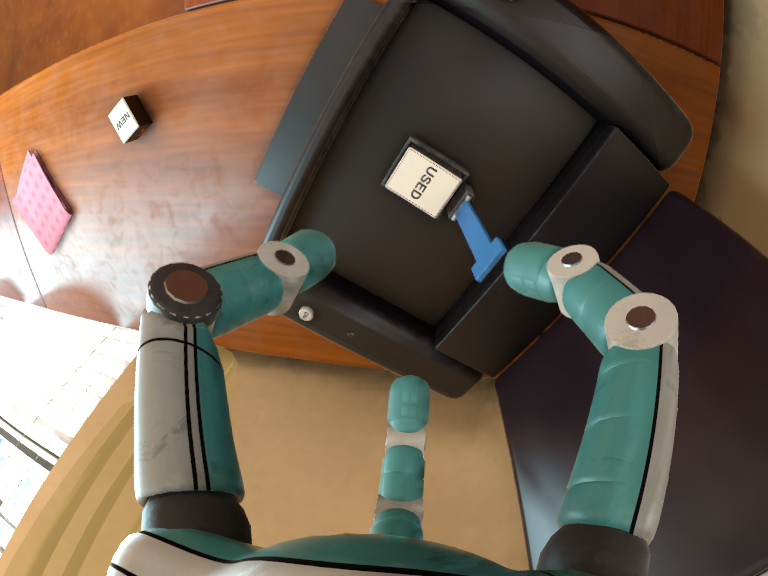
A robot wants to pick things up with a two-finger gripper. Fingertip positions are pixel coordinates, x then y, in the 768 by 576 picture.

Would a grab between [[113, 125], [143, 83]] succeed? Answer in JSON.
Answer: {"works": true}

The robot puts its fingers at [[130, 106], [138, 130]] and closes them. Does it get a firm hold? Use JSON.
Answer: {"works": false, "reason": "too_narrow"}

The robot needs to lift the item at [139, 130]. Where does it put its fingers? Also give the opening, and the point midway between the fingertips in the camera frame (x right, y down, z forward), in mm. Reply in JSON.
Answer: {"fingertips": [[123, 91], [146, 146]], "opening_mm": 89, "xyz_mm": [-327, -222, 361]}

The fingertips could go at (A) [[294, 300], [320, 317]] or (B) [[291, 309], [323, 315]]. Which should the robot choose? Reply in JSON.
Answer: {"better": "B", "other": "slips"}

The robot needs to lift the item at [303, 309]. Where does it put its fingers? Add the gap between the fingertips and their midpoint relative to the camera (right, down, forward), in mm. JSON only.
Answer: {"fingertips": [[288, 308], [326, 316]], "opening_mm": 39, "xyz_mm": [-76, 24, 356]}

